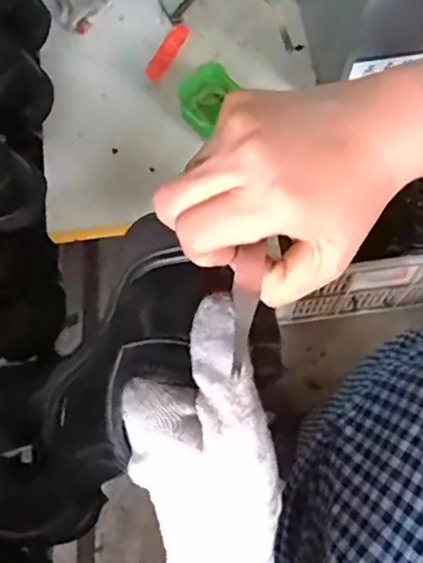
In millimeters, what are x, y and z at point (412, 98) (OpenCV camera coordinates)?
(100, -91, 271)

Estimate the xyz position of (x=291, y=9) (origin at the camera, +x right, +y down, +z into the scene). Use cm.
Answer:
(13.0, -44.1, 88.3)

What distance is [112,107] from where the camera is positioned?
2.645ft

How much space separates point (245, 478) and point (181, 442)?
3.1 centimetres

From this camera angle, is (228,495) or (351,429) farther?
(351,429)

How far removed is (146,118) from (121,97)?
0.160 ft

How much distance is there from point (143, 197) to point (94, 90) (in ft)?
0.602

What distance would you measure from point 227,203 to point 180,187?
0.082 ft

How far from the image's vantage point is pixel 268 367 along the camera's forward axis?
11.26 inches

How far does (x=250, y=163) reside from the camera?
0.225 m

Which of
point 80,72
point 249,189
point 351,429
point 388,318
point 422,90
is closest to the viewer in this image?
point 249,189

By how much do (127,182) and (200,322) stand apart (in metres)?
0.563

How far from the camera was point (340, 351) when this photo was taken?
1.548 meters

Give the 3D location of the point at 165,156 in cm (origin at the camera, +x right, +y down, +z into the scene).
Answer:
(-6.6, -17.8, 78.9)

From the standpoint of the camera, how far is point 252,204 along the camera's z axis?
22.7cm

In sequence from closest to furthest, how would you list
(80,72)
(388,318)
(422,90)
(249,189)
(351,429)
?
1. (249,189)
2. (422,90)
3. (351,429)
4. (80,72)
5. (388,318)

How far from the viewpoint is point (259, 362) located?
0.284 metres

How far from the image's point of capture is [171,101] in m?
0.805

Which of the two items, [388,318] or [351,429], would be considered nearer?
[351,429]

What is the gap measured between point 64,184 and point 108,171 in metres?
0.062

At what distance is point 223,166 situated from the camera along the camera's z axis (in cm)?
23.1

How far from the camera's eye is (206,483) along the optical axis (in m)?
0.243

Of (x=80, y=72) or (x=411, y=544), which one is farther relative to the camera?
(x=80, y=72)
